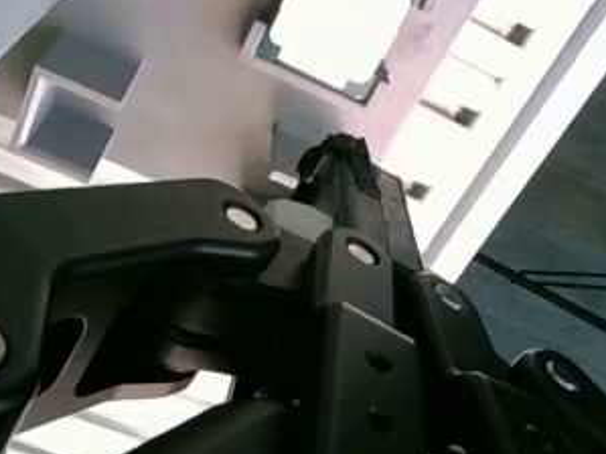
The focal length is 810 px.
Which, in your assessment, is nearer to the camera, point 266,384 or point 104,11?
point 266,384

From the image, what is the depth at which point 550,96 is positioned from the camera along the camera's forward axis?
0.337 metres

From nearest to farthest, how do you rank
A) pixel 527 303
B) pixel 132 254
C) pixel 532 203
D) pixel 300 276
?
1. pixel 132 254
2. pixel 300 276
3. pixel 532 203
4. pixel 527 303

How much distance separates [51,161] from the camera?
1.000 feet

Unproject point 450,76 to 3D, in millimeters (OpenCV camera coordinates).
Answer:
(61, -62, 333)

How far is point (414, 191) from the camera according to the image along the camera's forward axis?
36.2 cm

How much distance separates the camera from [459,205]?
0.367 m

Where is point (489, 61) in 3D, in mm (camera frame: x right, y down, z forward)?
(76, -67, 330)

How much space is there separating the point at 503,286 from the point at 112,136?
1143 millimetres

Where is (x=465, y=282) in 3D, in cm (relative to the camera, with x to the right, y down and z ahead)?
(27.9, 9.6, 138.4)

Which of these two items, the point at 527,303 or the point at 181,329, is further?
the point at 527,303

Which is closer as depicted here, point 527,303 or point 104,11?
point 104,11

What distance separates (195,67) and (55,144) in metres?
0.063

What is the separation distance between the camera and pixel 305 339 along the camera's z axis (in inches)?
4.08

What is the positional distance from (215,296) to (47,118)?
9.17 inches

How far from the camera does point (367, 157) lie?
175 millimetres

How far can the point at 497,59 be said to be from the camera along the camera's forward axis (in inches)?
12.99

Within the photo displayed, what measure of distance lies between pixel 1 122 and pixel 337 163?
0.227 metres

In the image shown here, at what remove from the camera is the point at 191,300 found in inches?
4.40

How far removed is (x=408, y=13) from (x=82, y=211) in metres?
0.227

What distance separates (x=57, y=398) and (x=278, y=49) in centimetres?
22.8

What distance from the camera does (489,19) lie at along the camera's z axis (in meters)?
0.321

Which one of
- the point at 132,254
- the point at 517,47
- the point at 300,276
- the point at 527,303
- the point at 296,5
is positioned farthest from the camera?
the point at 527,303
